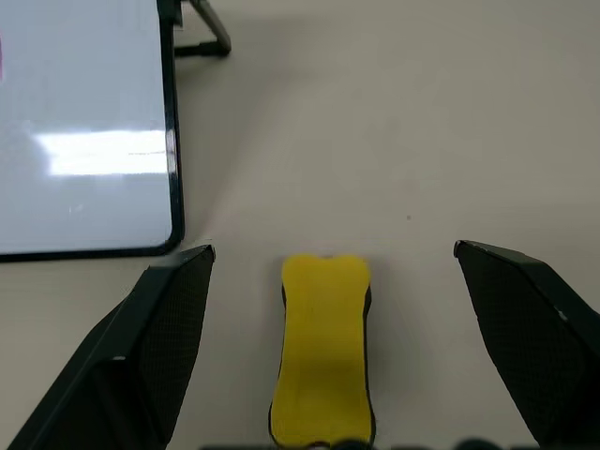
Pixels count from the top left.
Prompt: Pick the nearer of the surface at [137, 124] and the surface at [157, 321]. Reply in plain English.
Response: Weighing the surface at [137, 124] against the surface at [157, 321] for camera distance, the nearer is the surface at [157, 321].

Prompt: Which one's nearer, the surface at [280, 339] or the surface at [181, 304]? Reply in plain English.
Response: The surface at [280, 339] and the surface at [181, 304] differ in depth, and the closer of them is the surface at [181, 304].

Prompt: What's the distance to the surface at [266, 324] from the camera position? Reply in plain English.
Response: The estimated depth of the surface at [266, 324] from the camera is 0.17 meters.

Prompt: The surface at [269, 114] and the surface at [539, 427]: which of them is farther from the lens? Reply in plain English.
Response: Of the surface at [269, 114] and the surface at [539, 427], the one sitting further away is the surface at [269, 114].

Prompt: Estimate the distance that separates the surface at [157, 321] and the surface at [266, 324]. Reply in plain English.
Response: The vector from the surface at [157, 321] to the surface at [266, 324] has a length of 0.11 meters.

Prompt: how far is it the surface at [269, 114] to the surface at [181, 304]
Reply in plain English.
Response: Straight-line distance, the surface at [269, 114] to the surface at [181, 304]: 0.15 meters.

